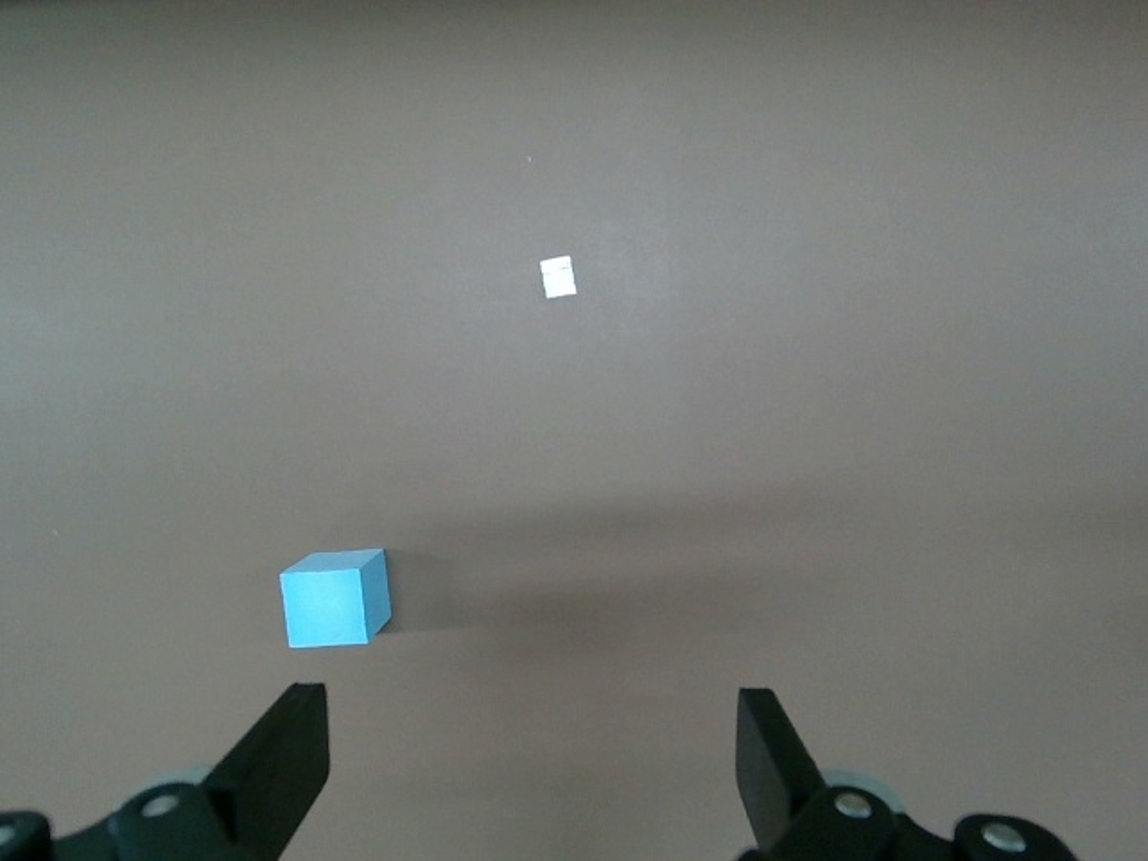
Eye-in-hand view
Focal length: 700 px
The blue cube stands 6 centimeters high.
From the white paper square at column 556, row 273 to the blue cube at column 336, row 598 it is 30 centimeters.
